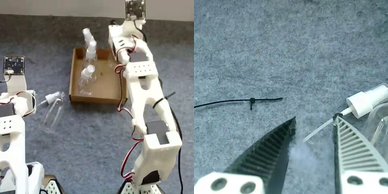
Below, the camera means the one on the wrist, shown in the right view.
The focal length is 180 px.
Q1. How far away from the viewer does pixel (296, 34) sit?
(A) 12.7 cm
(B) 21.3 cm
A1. (B)

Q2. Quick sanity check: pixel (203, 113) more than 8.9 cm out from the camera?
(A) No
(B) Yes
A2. (B)

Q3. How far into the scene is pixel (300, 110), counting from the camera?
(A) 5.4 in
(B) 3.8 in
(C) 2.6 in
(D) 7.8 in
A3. (D)

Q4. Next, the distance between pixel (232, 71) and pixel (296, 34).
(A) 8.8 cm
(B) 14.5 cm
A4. (A)

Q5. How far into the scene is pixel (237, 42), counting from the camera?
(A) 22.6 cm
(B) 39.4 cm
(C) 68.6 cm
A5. (A)

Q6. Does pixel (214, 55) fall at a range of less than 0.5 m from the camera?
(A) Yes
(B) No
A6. (A)

